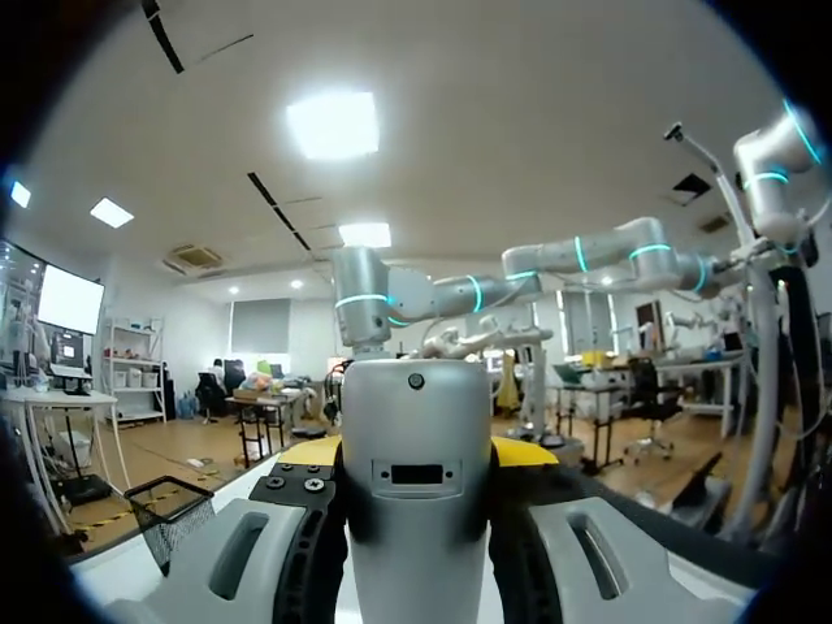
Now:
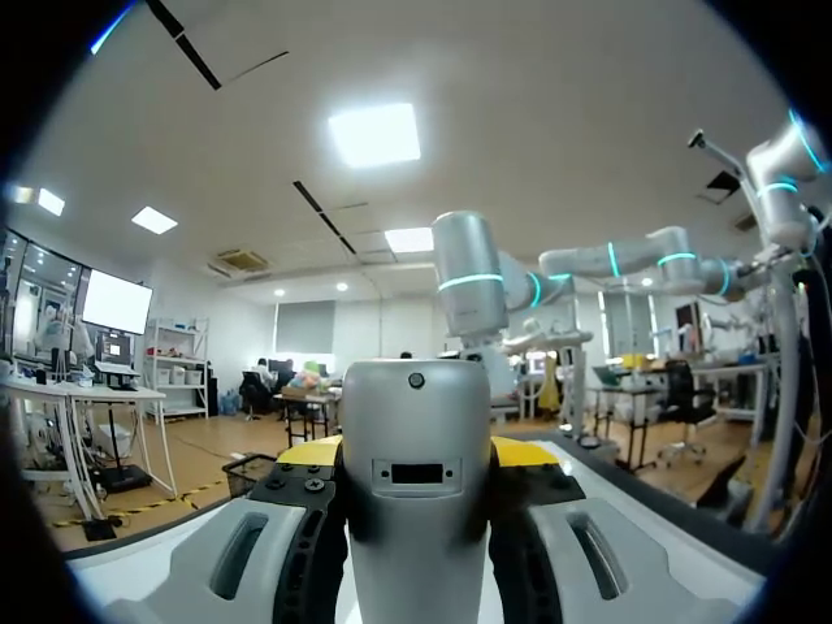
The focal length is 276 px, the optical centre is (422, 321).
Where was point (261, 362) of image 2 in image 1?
[217, 362]
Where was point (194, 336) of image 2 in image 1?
[150, 336]
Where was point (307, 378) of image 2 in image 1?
[258, 380]
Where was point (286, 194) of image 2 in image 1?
[241, 187]
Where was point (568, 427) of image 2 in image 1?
[530, 425]
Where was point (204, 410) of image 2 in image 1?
[162, 414]
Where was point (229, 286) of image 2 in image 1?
[184, 283]
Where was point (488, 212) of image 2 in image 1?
[446, 208]
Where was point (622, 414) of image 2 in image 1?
[583, 411]
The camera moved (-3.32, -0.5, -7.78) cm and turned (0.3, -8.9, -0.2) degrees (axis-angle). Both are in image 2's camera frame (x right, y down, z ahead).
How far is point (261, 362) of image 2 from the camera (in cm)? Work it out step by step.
Same point in image 1: (217, 362)
Lens distortion: too large to triangulate
Estimated depth ≈ 497.7 cm
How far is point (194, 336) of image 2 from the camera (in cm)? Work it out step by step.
Same point in image 1: (150, 336)
Lens distortion: too large to triangulate
Estimated depth ≈ 371.1 cm
